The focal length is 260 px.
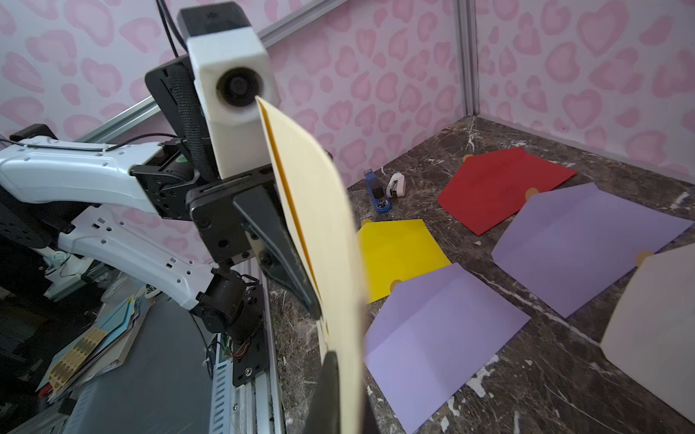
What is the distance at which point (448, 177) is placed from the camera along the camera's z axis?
0.621 metres

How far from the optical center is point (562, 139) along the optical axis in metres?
0.583

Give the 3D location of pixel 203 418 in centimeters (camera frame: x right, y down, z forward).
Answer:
(-24.8, 32.4, 42.6)

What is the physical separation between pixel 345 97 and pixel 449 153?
0.306 meters

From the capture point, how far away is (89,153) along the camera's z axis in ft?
0.845

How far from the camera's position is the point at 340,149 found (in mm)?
743

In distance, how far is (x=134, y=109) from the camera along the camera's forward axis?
51.4 cm

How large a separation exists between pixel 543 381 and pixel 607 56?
51.2cm

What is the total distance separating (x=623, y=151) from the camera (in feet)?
1.645

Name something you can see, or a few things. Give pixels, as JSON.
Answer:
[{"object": "envelope", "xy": [322, 213]}]

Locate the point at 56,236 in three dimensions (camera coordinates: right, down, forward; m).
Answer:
(-0.383, 0.024, 0.319)

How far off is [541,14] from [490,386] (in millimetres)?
633

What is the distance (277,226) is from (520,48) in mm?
711

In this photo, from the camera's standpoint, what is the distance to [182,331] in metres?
0.589

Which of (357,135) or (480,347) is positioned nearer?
(480,347)

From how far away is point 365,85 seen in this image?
2.234ft

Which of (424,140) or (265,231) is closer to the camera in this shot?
(265,231)
